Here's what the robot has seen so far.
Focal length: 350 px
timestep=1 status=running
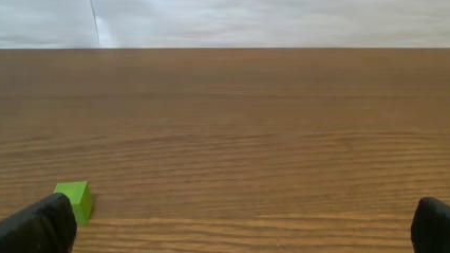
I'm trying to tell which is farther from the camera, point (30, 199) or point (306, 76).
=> Point (306, 76)
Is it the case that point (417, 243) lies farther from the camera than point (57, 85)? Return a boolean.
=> False
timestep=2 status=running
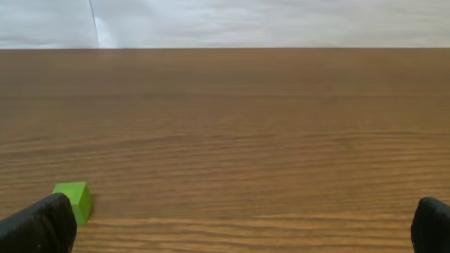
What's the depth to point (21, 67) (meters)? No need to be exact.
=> About 0.56 metres
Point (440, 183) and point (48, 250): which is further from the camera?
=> Point (440, 183)
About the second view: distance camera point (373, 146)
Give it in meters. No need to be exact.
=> About 0.39 metres
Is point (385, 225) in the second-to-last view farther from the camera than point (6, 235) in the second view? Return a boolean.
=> True
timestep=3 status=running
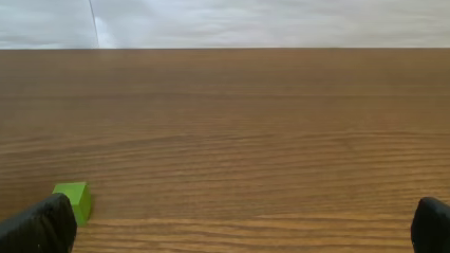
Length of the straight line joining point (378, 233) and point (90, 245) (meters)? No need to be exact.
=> About 0.24 metres
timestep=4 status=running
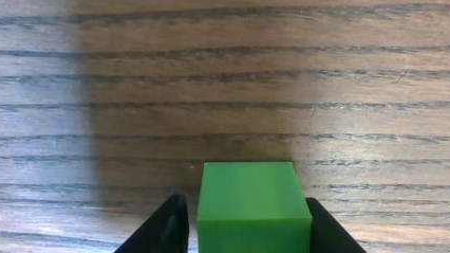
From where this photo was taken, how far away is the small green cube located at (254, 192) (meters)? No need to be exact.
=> About 0.08 metres
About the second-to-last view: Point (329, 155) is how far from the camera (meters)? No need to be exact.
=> About 0.38 metres
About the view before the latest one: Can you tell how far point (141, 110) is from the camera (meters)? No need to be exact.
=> About 0.46 metres
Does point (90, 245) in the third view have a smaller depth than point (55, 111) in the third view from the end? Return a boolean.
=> True
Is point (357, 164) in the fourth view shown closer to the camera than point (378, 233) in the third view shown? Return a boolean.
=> True
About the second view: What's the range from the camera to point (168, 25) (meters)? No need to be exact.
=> About 0.60 metres
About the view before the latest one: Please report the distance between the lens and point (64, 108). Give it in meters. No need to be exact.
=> About 0.47 metres
